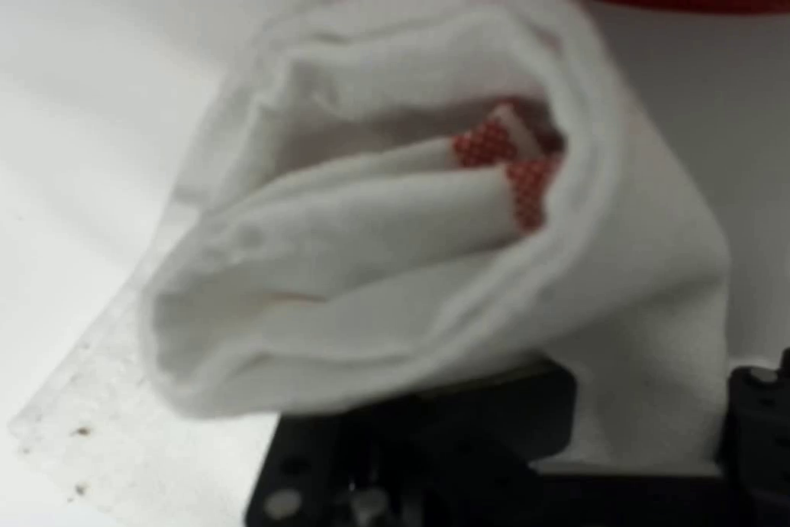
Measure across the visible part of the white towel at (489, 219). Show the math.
Actual size: about 13.5 cm
Endpoints: (183, 186), (724, 246)
Size in pixels = sqrt((724 - 183)^2 + (246 - 186)^2) = 544 px
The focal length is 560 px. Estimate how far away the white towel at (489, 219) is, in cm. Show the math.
Distance from the camera = focal length * actual size / size in pixels = 560 * 13.5 / 544 = 13.9 cm
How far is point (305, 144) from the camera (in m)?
0.135
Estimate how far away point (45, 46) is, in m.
0.134
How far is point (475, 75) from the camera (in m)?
0.125
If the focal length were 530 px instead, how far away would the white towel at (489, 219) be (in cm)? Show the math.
Distance from the camera = focal length * actual size / size in pixels = 530 * 13.5 / 544 = 13.2 cm
